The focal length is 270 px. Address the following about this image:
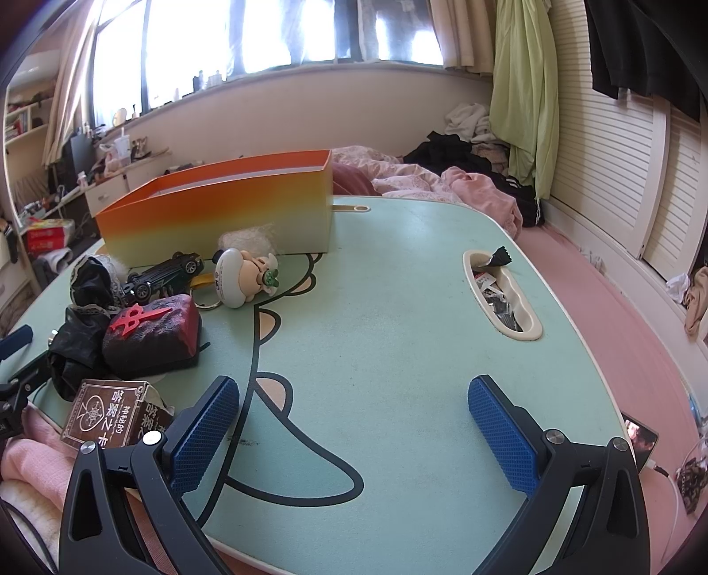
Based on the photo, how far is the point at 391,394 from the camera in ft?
0.421

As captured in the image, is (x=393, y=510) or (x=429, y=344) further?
(x=429, y=344)

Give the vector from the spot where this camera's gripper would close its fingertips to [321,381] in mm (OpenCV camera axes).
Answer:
(-22, 7, 5)

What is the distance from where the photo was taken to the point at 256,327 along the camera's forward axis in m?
0.164

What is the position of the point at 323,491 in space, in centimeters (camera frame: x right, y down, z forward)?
(-1.6, 7.9, 8.9)

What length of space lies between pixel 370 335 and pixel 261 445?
8.8 centimetres

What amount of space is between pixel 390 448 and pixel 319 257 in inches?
6.60

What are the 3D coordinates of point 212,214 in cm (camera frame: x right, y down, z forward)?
(-12.9, -7.0, 20.2)

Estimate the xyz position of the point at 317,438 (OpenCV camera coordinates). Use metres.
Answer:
(-0.020, 0.063, 0.109)

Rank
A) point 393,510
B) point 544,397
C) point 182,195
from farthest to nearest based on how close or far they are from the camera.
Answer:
point 182,195 → point 544,397 → point 393,510

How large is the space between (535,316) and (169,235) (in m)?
0.320

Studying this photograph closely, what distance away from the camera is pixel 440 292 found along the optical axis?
19.4cm

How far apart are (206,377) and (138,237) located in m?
0.193

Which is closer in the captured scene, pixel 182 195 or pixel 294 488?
pixel 294 488

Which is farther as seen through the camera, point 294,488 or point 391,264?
point 391,264

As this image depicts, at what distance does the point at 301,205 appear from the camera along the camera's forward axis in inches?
8.19

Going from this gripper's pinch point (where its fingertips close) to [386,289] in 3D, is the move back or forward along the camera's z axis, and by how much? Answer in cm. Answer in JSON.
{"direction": "forward", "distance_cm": 6.7}

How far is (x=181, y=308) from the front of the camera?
13.5 centimetres

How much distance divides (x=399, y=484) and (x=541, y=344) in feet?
0.418

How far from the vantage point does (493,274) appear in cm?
21.9

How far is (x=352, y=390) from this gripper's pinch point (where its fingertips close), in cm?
1.2

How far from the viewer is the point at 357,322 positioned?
0.557ft

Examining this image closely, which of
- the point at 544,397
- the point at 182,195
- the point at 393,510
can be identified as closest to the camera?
the point at 393,510

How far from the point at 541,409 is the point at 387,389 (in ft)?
0.278

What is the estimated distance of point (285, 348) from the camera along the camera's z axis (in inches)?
5.98

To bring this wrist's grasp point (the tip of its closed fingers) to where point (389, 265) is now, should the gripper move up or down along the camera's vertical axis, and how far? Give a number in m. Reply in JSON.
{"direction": "up", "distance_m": 0.061}

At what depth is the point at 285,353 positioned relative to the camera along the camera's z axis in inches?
5.85
